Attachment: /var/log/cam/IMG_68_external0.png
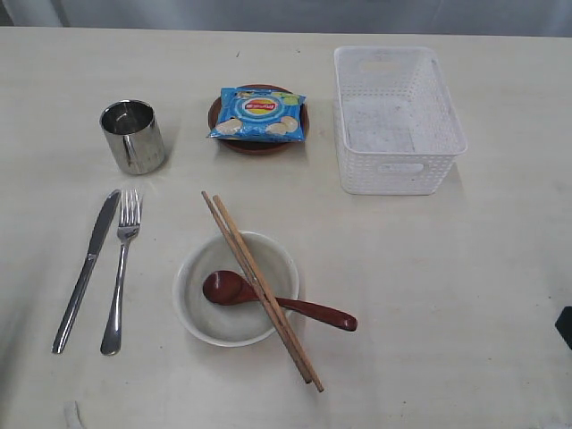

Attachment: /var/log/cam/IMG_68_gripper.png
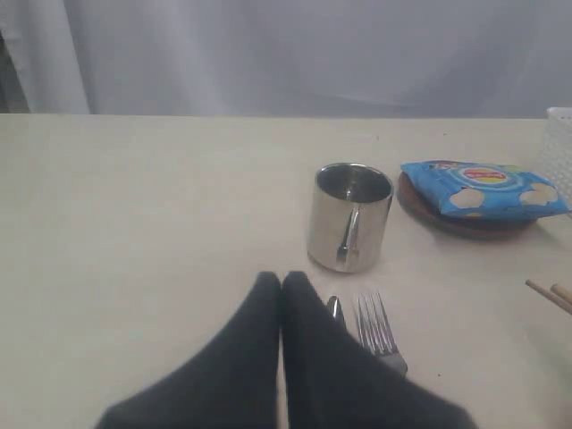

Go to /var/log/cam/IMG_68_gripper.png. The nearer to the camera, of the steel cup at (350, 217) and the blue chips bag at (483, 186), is the steel cup.
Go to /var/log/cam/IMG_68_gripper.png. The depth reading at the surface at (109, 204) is 18 in.
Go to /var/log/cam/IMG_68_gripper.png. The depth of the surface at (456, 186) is 17 in.
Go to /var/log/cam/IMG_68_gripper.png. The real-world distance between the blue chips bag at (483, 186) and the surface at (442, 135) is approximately 10 in.
